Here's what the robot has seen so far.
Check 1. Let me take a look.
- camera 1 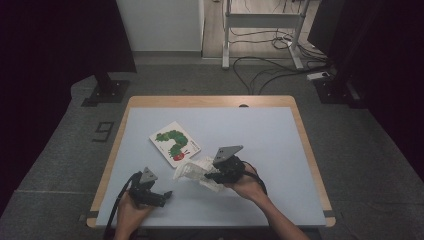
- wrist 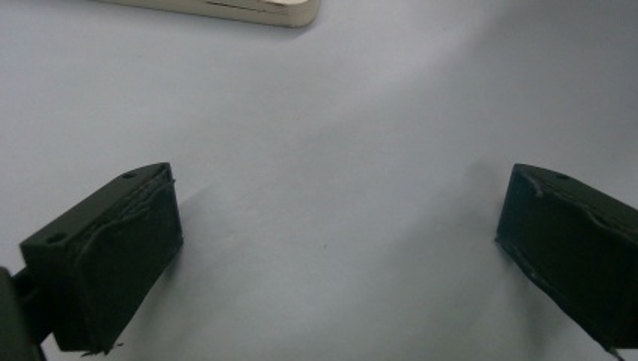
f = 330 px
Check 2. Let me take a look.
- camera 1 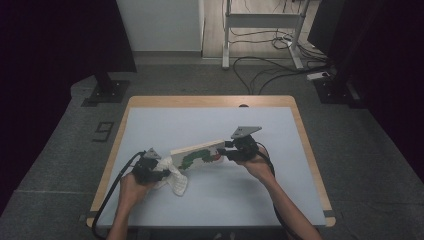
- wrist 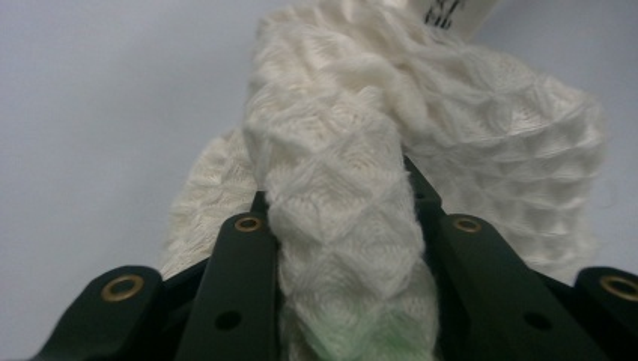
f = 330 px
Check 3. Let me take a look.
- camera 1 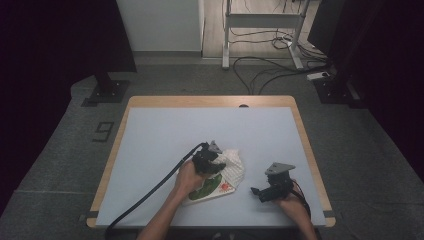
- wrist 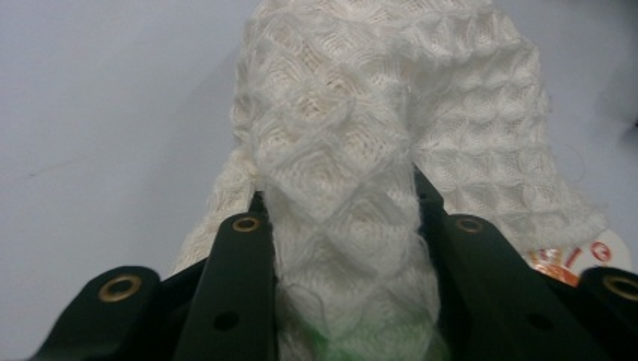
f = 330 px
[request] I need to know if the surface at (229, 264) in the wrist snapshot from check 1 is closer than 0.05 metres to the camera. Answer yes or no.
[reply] no
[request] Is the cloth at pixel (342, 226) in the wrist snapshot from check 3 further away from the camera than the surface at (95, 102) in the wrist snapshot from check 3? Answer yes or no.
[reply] no
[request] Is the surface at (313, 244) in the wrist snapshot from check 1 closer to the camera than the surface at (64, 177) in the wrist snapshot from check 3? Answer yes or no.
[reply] yes
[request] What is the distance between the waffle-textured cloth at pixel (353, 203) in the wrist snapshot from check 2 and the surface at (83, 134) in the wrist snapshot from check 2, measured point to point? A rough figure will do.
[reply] ~0.11 metres
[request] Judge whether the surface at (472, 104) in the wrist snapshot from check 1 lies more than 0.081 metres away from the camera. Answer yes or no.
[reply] yes
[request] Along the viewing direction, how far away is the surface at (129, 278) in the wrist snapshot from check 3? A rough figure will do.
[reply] ~0.06 metres
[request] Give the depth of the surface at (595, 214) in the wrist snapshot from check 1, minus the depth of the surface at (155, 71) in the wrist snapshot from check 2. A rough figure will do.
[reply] -0.07 metres
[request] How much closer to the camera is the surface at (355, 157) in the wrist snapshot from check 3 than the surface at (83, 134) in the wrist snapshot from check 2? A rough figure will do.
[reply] 0.05 metres
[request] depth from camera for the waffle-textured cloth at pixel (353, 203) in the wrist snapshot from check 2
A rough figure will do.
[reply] ~0.07 metres
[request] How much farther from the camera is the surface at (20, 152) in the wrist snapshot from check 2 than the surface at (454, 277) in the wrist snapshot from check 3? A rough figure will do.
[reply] 0.06 metres
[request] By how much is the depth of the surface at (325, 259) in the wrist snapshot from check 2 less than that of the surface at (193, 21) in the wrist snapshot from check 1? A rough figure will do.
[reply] 0.06 metres
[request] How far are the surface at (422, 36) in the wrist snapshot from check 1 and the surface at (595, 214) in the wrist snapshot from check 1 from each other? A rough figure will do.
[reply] ~0.09 metres
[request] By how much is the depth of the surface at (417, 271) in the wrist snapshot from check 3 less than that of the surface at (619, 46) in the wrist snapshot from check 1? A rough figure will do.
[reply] 0.06 metres
